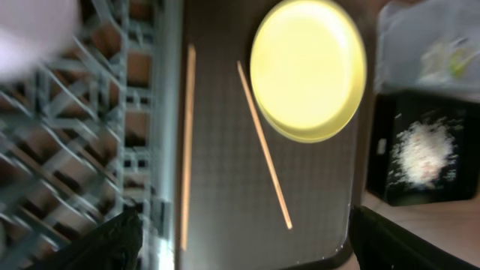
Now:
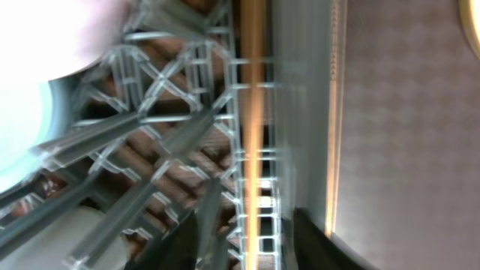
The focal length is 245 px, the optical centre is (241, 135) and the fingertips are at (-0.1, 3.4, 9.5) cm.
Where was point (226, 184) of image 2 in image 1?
[109, 176]
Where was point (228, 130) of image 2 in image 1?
[116, 136]
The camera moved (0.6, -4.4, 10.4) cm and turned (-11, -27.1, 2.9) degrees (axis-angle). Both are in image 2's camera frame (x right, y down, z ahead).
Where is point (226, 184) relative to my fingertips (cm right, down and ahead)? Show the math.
In image 1: (109, 176)
Lens distortion: small
With the camera's turn undone = (109, 176) rotated by (11, 27.1, -2.9) degrees = (238, 129)
Parallax in y = 129 - 184 = -55 px
Pixels from centre = 129 - 135 = -6 px
Depth = (focal length * move down - pixels from centre * move ahead) / parallax = (245 * (-4.4) - (-6) * 10.4) / (-55) = (-1078 - (-62.4)) / (-55) = -1015.6 / (-55) = 18.5 cm
Right of the camera = (x - centre x) * depth / focal length = (226 - 241) * 18.5 / 245 = -1.1 cm
Down from the camera = (y - centre y) * depth / focal length = (184 - 135) * 18.5 / 245 = 3.7 cm
From the fingertips = (right, down, depth) - fingertips = (-1.1, 3.7, 18.5) - (-0.1, 3.4, 9.5) = (-1.0, 0.3, 9.0) cm
Between the fingers? no
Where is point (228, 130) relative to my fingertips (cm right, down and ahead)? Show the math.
In image 1: (116, 136)
Lens distortion: small
With the camera's turn undone = (116, 136) rotated by (11, 27.1, -2.9) degrees = (240, 93)
Parallax in y = 93 - 130 = -37 px
Pixels from centre = 93 - 135 = -42 px
Depth = (focal length * move down - pixels from centre * move ahead) / parallax = (245 * (-4.4) - (-42) * 10.4) / (-37) = (-1078 - (-436.8)) / (-37) = -641.2 / (-37) = 17.3 cm
Right of the camera = (x - centre x) * depth / focal length = (228 - 241) * 17.3 / 245 = -0.9 cm
Down from the camera = (y - centre y) * depth / focal length = (130 - 135) * 17.3 / 245 = -0.4 cm
From the fingertips = (right, down, depth) - fingertips = (-0.9, -0.4, 17.3) - (-0.1, 3.4, 9.5) = (-0.8, -3.8, 7.8) cm
Between the fingers? no
